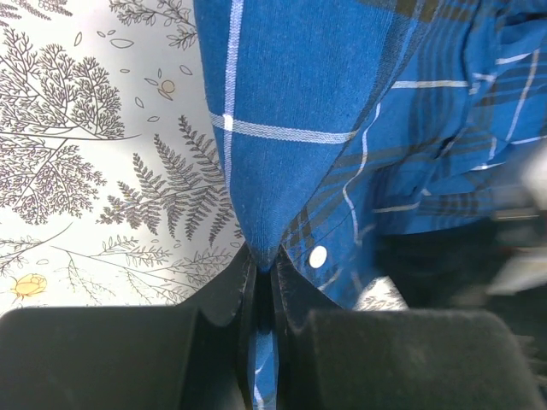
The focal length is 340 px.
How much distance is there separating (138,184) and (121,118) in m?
0.044

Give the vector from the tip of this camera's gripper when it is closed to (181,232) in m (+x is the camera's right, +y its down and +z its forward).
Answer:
(-0.061, 0.000, 0.098)

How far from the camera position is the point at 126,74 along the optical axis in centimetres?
18.7

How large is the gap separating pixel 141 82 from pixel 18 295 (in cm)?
16.4

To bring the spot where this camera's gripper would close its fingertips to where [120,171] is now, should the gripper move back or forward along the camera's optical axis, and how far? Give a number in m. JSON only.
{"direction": "forward", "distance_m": 0.061}

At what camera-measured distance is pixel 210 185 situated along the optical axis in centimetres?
23.8

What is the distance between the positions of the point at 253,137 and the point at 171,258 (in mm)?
168

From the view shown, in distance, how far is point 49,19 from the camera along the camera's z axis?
0.163m

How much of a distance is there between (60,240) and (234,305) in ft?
0.614

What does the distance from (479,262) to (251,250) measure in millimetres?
151

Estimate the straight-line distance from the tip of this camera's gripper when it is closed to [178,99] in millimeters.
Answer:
113

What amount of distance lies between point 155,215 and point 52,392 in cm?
21.3

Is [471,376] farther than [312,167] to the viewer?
No

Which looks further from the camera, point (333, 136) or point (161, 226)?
point (161, 226)

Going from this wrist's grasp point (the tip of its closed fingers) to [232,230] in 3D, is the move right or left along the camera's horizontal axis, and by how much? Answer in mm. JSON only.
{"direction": "left", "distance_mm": 26}

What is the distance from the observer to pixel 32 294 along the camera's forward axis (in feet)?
0.740

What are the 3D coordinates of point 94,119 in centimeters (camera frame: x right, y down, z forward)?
(-9.9, -5.1, 19.1)

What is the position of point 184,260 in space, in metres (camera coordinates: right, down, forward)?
(-0.064, 0.040, 0.259)

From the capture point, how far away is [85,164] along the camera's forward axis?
0.657 ft

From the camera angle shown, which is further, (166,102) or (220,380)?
(166,102)

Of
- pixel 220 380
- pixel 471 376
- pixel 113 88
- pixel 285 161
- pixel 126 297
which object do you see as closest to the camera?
pixel 471 376

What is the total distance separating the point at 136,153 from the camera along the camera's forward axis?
20.9 cm

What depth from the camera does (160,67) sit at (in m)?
0.191

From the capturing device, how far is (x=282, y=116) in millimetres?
115

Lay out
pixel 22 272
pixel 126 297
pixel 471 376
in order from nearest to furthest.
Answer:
pixel 471 376
pixel 22 272
pixel 126 297

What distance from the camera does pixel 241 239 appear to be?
271 millimetres

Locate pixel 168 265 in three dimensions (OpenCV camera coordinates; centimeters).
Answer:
(-7.5, 4.4, 25.6)
